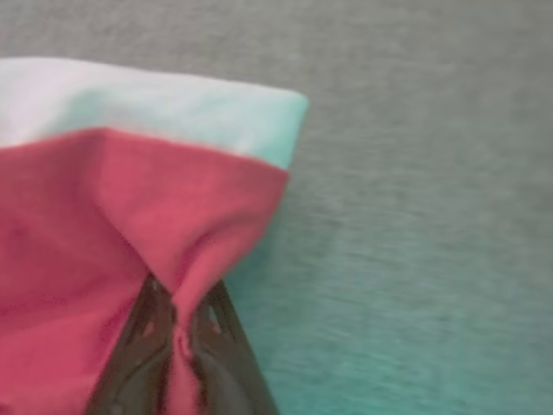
The surface at <280, 235> is how far from the surface at <537, 20>, in centimeters? Answer: approx 9.5 centimeters
How far is it from the surface at <334, 114> over to the surface at <446, 247>, in centimeters? Answer: Just about 4.5 centimeters.
depth of the surface at <334, 114>
(in centimeters) Answer: 12.6 centimeters or so.
Can you estimate how far the surface at <231, 65> is from the surface at <410, 323>, in centimeters? Answer: They're about 8.7 centimeters apart.
